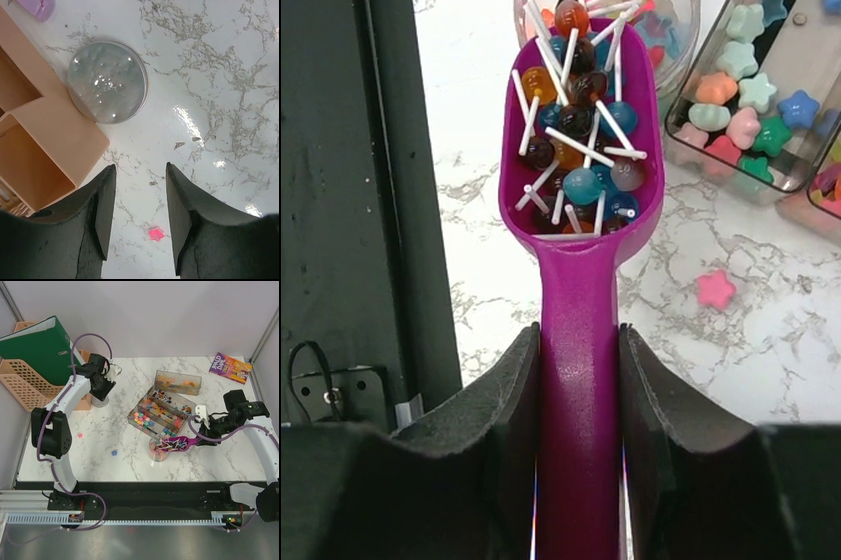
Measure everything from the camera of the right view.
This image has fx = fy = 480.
[request] Check whether the loose pink star at [715, 290] measures more than 4 cm from side to side.
[reply] No
[request] From the camera's point of view, is the purple scoop at [578, 163] or the loose pink star at [715, 290] farther away?
[reply] loose pink star
